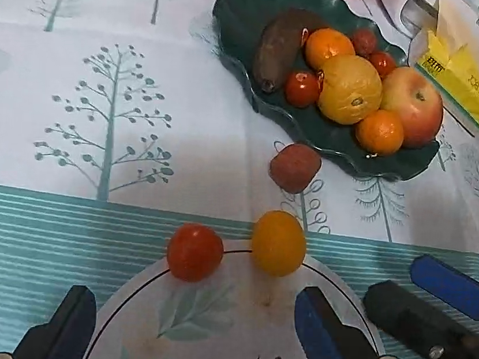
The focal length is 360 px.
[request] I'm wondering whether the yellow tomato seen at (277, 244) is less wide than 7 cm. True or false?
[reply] true
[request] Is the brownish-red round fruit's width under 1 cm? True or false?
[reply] false
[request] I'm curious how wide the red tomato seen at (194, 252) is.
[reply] 2.8 cm
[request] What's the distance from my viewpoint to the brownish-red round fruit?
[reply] 21.0 cm
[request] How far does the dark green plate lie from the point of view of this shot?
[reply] 28.2 cm
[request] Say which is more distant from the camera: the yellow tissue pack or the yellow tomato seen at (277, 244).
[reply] the yellow tissue pack
